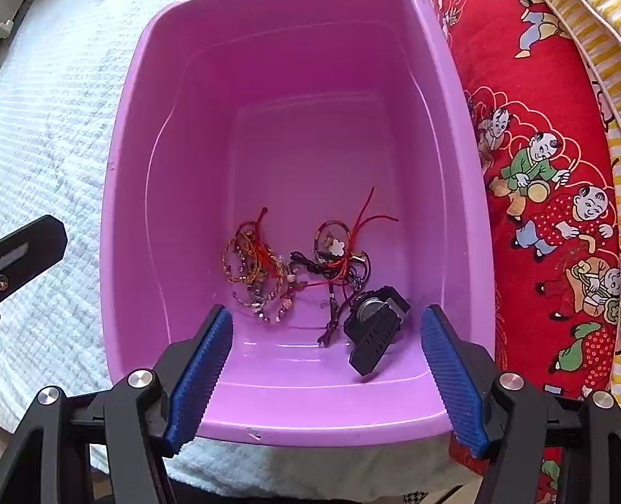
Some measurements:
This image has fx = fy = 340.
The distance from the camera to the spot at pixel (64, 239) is 4.2 inches.
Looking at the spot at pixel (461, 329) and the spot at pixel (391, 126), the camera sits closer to the spot at pixel (461, 329).
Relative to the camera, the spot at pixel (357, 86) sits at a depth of 14.5 inches.
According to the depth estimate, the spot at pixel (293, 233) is 14.8 inches from the camera.
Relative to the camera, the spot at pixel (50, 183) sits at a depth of 18.4 inches.
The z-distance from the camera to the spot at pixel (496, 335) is 7.6 inches.
